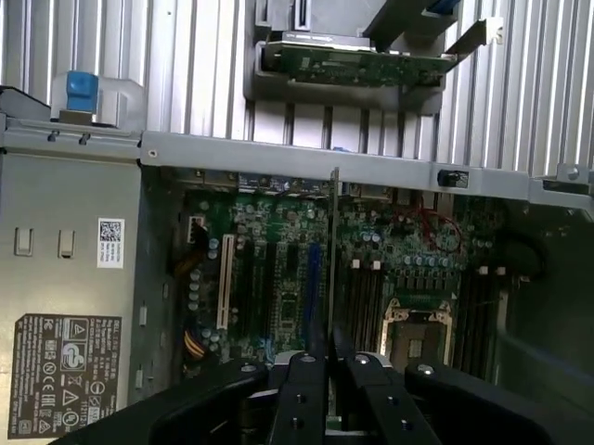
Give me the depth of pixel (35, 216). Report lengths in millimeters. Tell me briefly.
Looks like 182 millimeters.
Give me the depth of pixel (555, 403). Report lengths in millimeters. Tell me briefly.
Looks like 319 millimeters.
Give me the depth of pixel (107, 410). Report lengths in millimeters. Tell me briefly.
Looks like 192 millimeters.
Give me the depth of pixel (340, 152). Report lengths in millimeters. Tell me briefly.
Looks like 202 millimeters.
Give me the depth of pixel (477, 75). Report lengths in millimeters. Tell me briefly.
Looks like 399 millimeters.
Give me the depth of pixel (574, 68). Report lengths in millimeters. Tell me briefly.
Looks like 420 millimeters.
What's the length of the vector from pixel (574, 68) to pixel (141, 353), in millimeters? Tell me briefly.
Approximately 531 millimeters.
